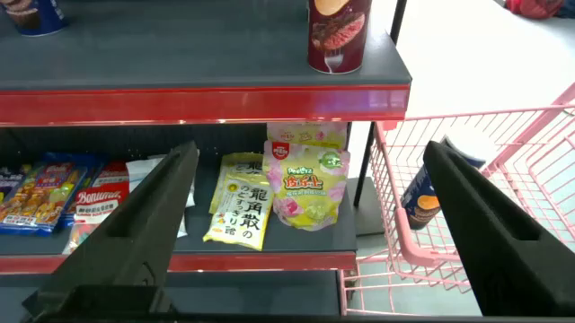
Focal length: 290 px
Q1. For this image, determine the depth of the dark blue cylindrical chip can at (422,194).
A1. 49.5 centimeters

